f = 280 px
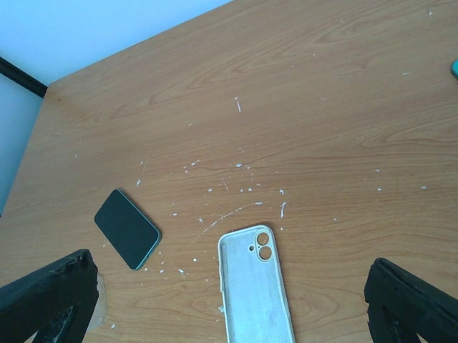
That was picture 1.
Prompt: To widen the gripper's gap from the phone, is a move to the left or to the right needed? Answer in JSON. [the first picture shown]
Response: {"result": "right"}

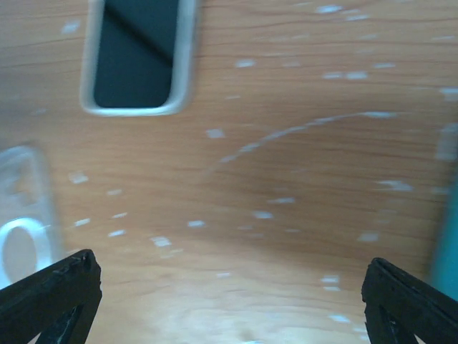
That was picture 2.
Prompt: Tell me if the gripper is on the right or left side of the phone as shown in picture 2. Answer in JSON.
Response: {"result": "right"}

